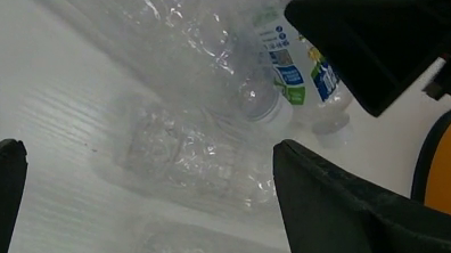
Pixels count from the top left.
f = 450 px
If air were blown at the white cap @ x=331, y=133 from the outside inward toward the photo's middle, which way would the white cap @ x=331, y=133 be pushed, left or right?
left
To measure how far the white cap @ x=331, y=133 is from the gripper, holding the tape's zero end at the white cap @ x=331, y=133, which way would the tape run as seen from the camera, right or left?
left
